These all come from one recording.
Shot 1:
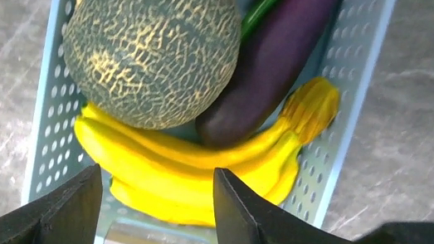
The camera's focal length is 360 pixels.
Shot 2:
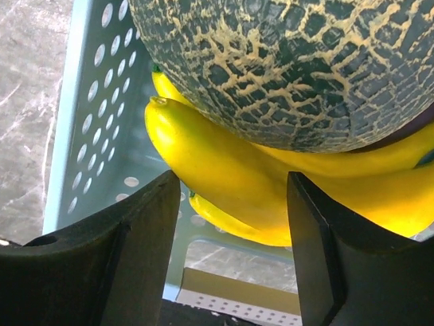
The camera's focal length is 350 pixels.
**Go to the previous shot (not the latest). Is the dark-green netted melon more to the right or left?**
Left.

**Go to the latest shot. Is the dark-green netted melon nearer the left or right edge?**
Right.

